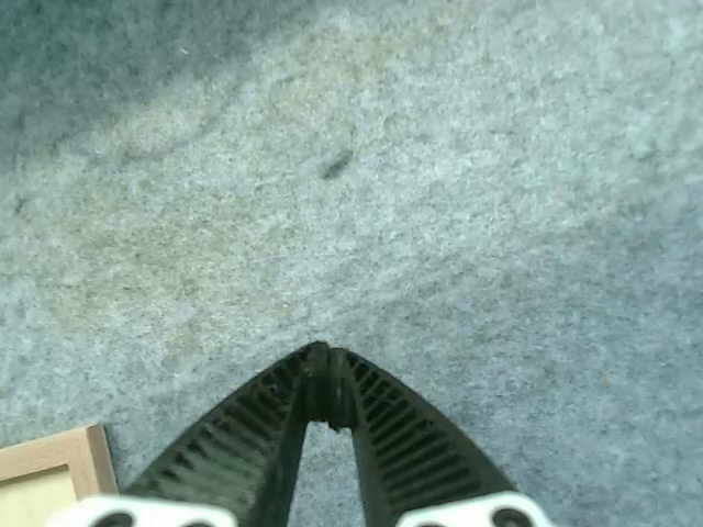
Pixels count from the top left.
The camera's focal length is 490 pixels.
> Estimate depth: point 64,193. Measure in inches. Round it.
approx. 7 inches
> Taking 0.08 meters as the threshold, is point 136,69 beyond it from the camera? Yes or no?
yes
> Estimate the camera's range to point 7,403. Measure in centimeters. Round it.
approx. 18 centimeters
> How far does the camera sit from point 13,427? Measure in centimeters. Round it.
approx. 18 centimeters
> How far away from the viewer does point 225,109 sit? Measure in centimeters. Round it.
approx. 18 centimeters
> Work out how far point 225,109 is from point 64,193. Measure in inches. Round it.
approx. 3 inches
